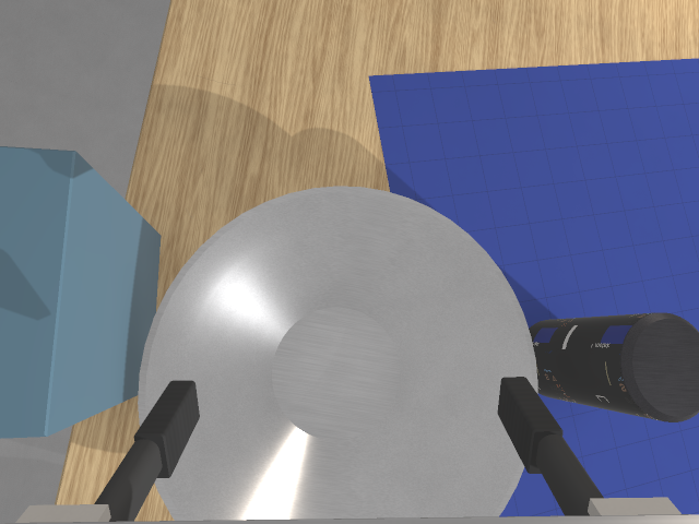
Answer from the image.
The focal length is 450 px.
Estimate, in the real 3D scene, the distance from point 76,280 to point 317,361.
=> 19.2 centimeters
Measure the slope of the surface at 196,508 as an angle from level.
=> 50°
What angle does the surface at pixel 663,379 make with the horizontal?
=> 0°
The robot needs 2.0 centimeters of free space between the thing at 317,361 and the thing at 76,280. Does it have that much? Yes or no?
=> no
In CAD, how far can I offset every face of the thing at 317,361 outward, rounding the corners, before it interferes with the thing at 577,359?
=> 2.8 centimeters
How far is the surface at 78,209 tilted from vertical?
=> 0°
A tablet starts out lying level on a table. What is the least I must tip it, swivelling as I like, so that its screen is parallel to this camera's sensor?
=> 14°
